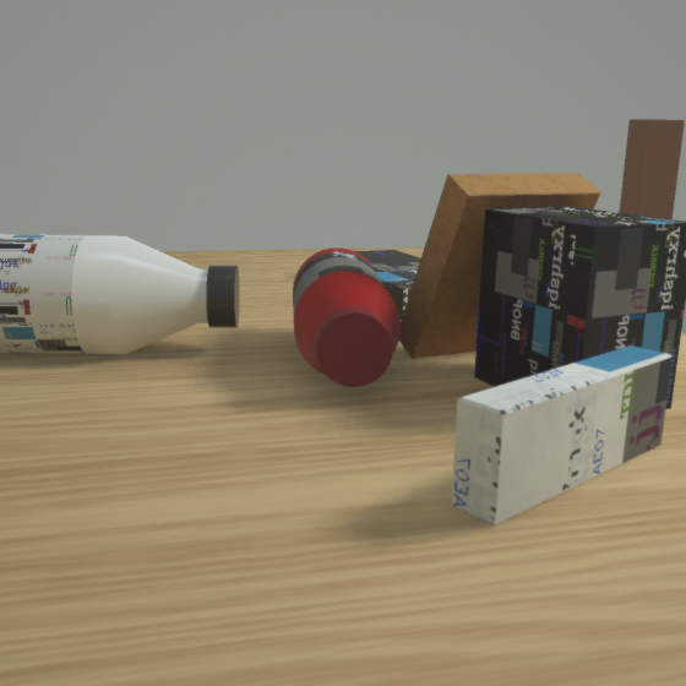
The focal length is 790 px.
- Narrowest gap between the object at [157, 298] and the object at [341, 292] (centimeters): 2.7
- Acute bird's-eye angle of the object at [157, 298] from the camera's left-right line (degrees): 3
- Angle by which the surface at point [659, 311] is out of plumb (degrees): 0
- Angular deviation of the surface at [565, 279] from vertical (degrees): 0
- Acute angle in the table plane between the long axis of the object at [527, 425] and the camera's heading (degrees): 48
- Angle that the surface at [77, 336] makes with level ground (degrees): 59
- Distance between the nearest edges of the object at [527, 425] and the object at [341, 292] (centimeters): 7.3
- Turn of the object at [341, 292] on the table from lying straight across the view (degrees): 86
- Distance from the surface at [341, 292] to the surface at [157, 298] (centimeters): 8.9
